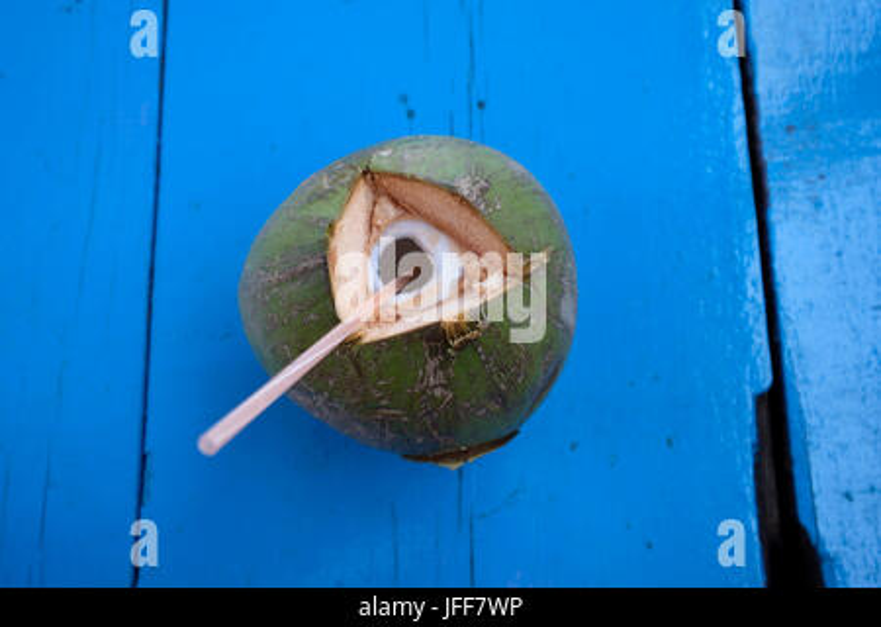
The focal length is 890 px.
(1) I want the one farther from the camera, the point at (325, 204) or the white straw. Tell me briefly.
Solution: It would be the point at (325, 204).
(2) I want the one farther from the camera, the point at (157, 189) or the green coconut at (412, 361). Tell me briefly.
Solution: It would be the point at (157, 189).
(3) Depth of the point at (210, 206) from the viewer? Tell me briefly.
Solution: 0.711 meters from the camera.
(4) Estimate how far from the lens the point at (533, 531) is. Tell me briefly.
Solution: 0.699 meters, roughly.
